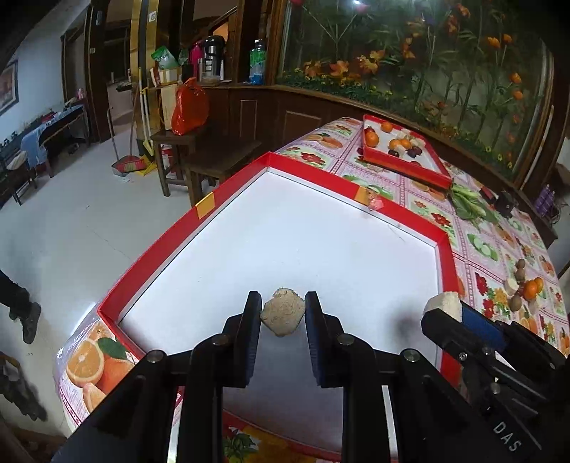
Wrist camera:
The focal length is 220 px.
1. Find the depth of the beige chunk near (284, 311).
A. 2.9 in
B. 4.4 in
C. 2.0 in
B
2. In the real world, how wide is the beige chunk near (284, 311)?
0.8 in.
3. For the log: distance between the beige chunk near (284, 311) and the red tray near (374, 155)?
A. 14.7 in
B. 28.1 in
A
